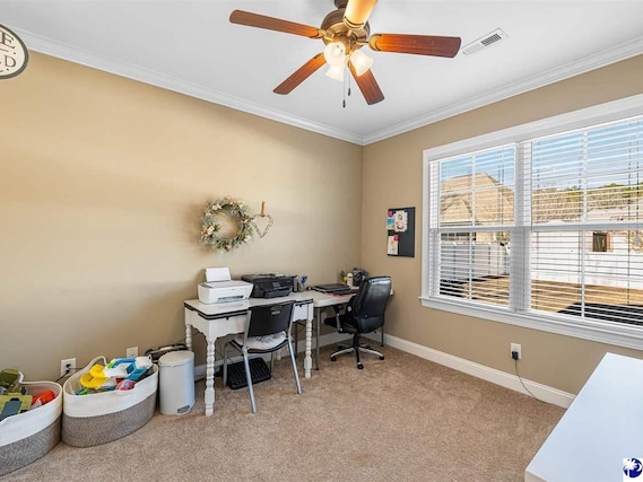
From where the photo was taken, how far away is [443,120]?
3192mm

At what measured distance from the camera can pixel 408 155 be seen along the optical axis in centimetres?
355

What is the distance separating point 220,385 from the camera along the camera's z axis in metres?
2.75

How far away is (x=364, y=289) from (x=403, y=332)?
3.10ft

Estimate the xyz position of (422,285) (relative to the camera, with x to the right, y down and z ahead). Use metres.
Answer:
(1.12, 0.49, 3.37)

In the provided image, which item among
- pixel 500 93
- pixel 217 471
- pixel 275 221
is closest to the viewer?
pixel 217 471

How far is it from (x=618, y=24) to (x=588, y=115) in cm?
58

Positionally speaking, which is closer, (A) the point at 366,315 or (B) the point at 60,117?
(B) the point at 60,117

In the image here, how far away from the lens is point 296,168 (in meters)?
3.55

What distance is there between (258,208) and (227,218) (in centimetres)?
35

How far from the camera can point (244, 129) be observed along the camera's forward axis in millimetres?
3169

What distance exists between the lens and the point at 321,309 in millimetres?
3633

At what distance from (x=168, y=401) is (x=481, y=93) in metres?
3.65

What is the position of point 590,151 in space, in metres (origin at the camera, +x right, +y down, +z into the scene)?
(2.04, -0.68, 2.26)

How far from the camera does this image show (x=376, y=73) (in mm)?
2524

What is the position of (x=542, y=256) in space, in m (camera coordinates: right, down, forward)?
(1.85, 0.13, 2.51)

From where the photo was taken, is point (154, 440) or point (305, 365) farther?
point (305, 365)

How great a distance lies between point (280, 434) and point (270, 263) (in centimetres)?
168

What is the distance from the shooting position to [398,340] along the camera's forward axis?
3587mm

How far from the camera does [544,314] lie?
2.48 meters

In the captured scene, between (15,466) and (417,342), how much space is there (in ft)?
10.5

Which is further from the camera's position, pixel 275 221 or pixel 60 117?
pixel 275 221

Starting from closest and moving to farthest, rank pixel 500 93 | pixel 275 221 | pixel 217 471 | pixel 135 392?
pixel 217 471
pixel 135 392
pixel 500 93
pixel 275 221
